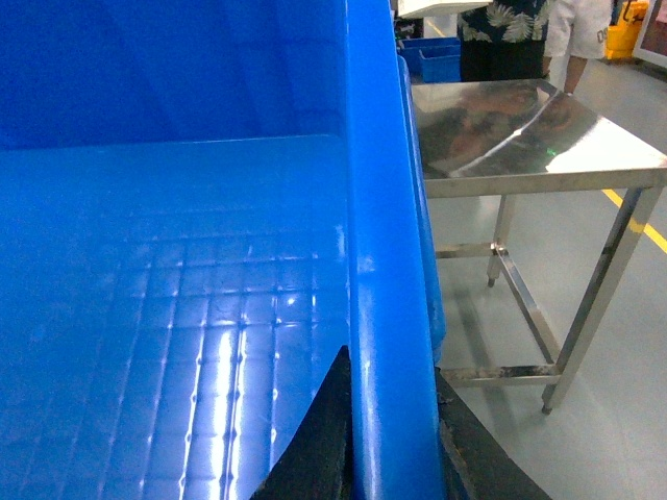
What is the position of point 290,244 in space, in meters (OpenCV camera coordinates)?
(-0.034, -0.009, 0.271)

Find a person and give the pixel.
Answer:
[500,35]

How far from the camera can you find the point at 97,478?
21.2 centimetres

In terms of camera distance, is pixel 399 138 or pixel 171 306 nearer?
pixel 399 138

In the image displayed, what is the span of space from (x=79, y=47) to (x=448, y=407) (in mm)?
299

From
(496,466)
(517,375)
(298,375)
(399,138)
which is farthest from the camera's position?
(517,375)

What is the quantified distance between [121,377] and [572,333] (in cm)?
107.2

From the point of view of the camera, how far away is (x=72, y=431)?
0.736 feet

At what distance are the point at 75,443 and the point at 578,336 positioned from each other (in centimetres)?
107.6

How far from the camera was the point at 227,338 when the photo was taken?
0.25m

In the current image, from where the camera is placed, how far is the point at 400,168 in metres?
0.10

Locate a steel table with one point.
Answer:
(532, 129)

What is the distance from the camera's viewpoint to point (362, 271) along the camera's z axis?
0.09m

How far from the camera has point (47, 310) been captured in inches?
10.19

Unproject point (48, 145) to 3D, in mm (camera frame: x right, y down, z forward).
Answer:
(-225, -87, 317)

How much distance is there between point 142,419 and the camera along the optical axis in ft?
0.74

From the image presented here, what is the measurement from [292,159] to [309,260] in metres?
0.08

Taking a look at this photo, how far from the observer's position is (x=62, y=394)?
9.21 inches

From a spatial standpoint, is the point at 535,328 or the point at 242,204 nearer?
the point at 242,204
